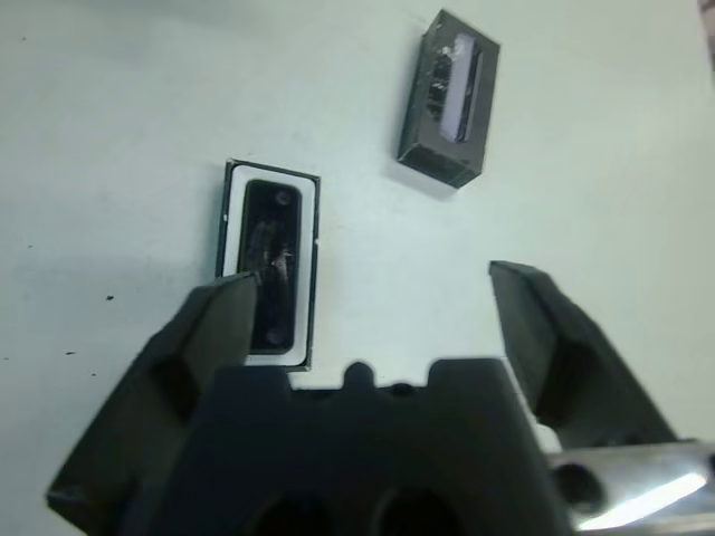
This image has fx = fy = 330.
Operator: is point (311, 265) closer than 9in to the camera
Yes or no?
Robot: Yes
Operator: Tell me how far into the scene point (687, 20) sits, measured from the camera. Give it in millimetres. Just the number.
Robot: 454
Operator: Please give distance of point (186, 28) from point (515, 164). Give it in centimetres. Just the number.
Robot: 25.0
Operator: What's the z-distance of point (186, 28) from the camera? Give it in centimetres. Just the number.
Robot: 18.8
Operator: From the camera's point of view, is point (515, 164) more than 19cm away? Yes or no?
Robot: Yes
